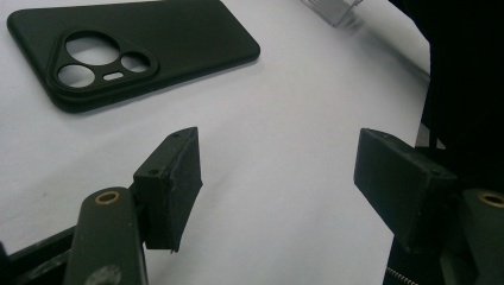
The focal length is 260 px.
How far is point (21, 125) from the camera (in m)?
0.13
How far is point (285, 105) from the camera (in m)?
0.23
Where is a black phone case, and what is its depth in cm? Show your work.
Location: (186, 33)
Edges: (30, 62), (259, 47)
Size in pixels = sqrt((259 - 30)**2 + (62 - 47)**2) = 229 px
Real size ~ 16.3 cm
Depth = focal length * real size / size in pixels = 260 * 16.3 / 229 = 18.5 cm
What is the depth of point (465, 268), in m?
0.06
